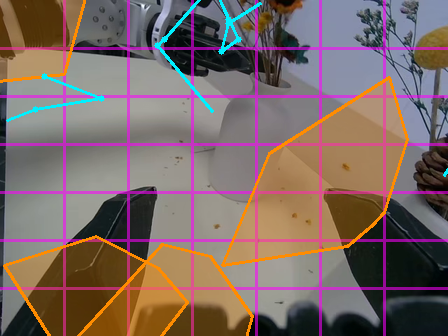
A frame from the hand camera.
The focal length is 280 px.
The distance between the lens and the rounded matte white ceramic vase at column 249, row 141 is 29 centimetres.
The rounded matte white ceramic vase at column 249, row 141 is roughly 7 centimetres across.
